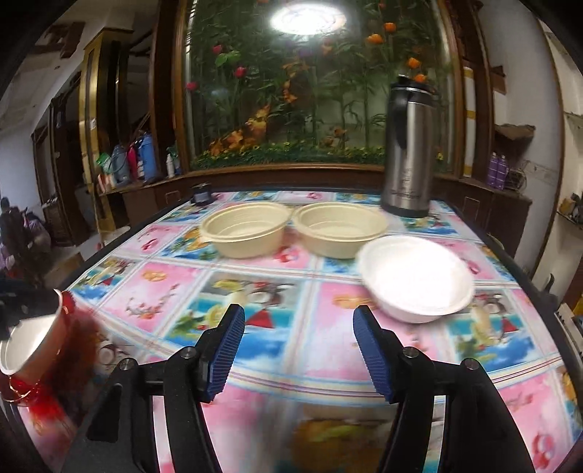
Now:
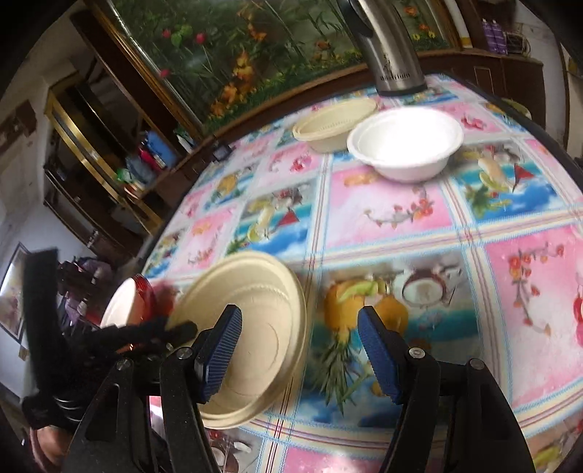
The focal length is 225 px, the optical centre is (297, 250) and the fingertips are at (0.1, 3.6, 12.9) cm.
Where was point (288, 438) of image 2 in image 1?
out of view
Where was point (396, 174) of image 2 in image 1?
[395, 312]
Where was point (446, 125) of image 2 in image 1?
[457, 272]
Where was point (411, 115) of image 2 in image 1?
[427, 251]
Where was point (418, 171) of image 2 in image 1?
[418, 317]
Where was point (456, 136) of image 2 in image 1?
[466, 290]
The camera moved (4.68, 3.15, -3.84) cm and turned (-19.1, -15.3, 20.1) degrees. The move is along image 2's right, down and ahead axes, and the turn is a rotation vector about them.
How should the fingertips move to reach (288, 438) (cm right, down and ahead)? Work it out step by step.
Match in image 1: out of view, so can't triangulate
Depth by eye ≈ 11.4 cm
Right of the camera ≈ -0.6 cm
Down from the camera ≈ 13.0 cm
Offset = (right, down, depth) − fingertips = (-0.6, 13.0, 11.4) − (0.1, 3.6, 12.9) = (-0.7, 9.4, -1.5) cm
If I closed now, would that point be between the fingertips? no
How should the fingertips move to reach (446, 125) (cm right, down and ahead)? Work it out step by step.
Match in image 1: (457, 272)
Lens distortion: noticeable, but triangulation still works here
Corrected for the turn = (457, 272) rotated by (19.1, 15.3, -20.1) degrees = (572, 99)
Shift in x = 572 − 446 = 126 px
Pixels from centre = 572 − 297 = 275 px
Depth = (focal length × move right − pixels from centre × move ahead) / shift = (225 × 4.68 − 275 × (-3.84)) / 126 = (1053 − (-1056)) / 126 = 2109 / 126 = 16.7 cm
Right of the camera ≈ 15.5 cm
Down from the camera ≈ -13.0 cm
Offset = (right, down, depth) − fingertips = (15.5, -13.0, 16.7) − (0.1, 3.6, 12.9) = (15.4, -16.6, 3.8) cm
If I closed now, would that point be between the fingertips? no
